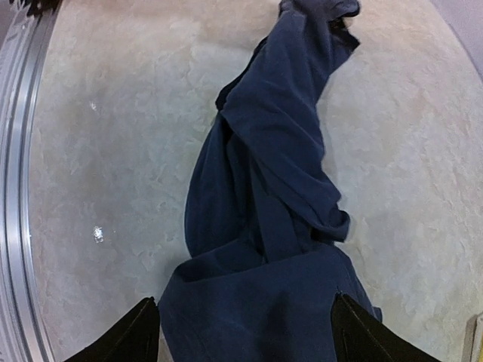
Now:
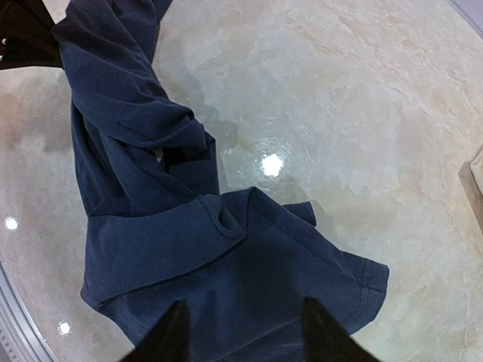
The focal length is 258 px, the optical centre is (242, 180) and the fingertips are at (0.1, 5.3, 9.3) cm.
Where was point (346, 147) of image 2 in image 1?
[416, 275]
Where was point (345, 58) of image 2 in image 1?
[444, 204]
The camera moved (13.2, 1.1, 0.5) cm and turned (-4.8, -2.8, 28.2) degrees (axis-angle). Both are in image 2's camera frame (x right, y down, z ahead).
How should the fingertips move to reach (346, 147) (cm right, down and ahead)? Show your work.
Match in image 1: (416, 275)
Lens distortion: too large to triangulate
Depth: about 21.0 cm
Right of the camera: about 8.9 cm
Down from the camera: about -2.8 cm
Offset = (right, down, depth) - fingertips = (8.9, -2.8, 21.0) - (0.1, 5.3, 9.3) = (8.8, -8.1, 11.7) cm
Would closing now pinch that exact spot? no
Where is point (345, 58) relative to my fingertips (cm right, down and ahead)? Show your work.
Match in image 1: (444, 204)
Lens distortion: too large to triangulate
Depth: about 22.2 cm
Right of the camera: about 10.2 cm
Down from the camera: about -12.0 cm
Offset = (right, down, depth) - fingertips = (10.2, -12.0, 22.2) - (0.1, 5.3, 9.3) = (10.1, -17.3, 12.9) cm
Would closing now pinch that exact spot? no
